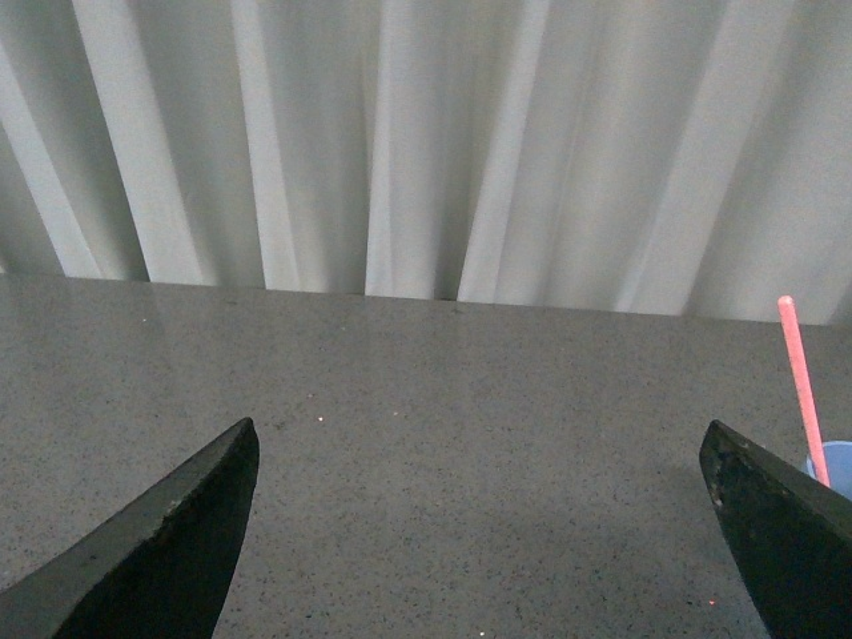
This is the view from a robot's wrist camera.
Up or down from the gripper's aim in the wrist cam: how far to the blue cup in centimetres? -> Down: 16.6 centimeters.
